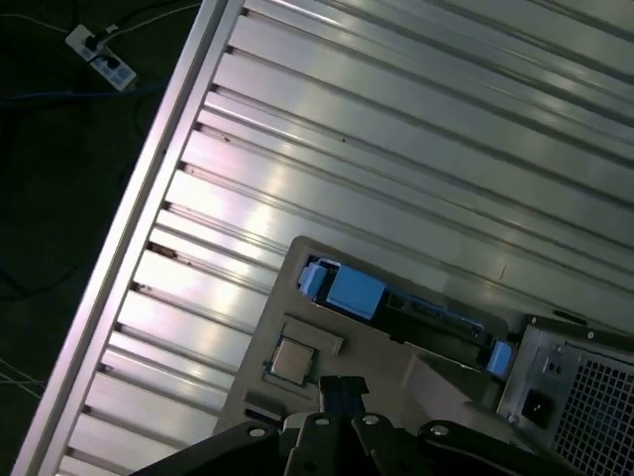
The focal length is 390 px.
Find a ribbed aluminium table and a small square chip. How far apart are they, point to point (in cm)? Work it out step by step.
Ribbed aluminium table: at (396, 128), depth ≈ 37.5 cm
Small square chip: at (288, 359), depth ≈ 34.6 cm
Difference in the image plane ≈ 23.5 cm
Depth difference = 37.5 - 34.6 = 2.9 cm
Total distance = sqrt(difference in the image plane^2 + depth difference^2) = sqrt(23.5^2 + 2.9^2) = 23.7 cm
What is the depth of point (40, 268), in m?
1.175
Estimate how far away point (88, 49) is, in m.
1.171
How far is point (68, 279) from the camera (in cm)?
117.8
